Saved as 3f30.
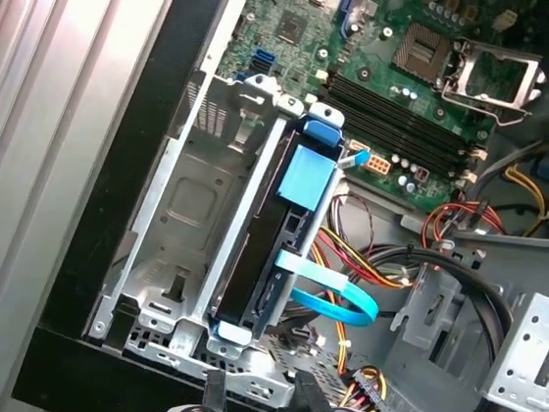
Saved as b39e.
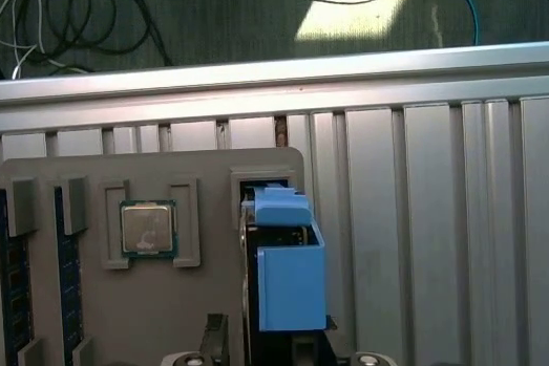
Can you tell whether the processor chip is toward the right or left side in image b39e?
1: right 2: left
2: left
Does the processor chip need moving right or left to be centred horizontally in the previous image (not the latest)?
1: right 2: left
2: left
